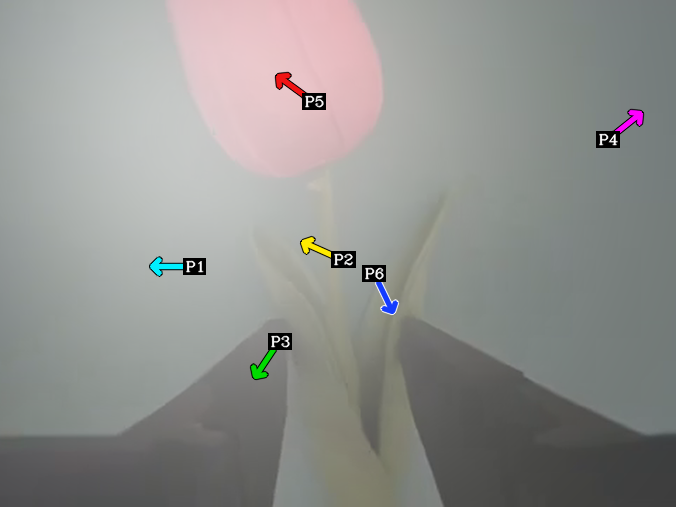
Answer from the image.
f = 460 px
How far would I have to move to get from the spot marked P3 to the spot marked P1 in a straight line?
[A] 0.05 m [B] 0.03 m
[A] 0.05 m
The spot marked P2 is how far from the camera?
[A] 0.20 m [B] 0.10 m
[B] 0.10 m
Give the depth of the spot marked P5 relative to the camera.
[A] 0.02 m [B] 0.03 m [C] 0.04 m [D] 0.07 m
[D] 0.07 m
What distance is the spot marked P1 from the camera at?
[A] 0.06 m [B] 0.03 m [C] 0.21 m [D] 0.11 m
[D] 0.11 m
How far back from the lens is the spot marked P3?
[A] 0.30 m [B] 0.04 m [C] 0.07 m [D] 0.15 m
[C] 0.07 m
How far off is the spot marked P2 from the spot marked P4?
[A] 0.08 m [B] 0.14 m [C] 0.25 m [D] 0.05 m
[A] 0.08 m
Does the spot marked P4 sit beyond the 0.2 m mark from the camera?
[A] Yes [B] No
[B] No
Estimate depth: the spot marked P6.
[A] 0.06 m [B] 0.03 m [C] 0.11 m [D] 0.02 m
[C] 0.11 m
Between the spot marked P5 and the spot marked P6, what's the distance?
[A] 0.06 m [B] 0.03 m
[A] 0.06 m
